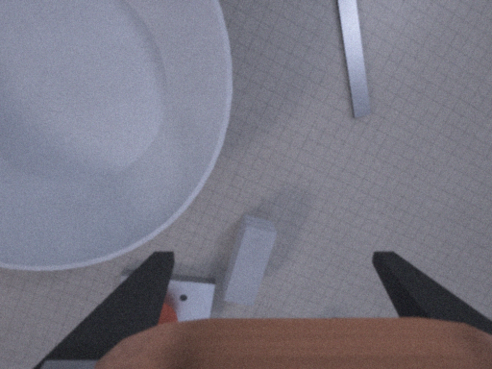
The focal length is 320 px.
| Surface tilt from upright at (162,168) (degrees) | 49 |
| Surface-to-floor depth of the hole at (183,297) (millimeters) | 5 |
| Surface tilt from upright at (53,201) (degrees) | 51 |
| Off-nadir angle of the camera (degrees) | 15 |
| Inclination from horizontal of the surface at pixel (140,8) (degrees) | 35 |
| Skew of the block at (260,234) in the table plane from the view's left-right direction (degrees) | 74 |
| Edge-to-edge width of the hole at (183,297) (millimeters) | 6 |
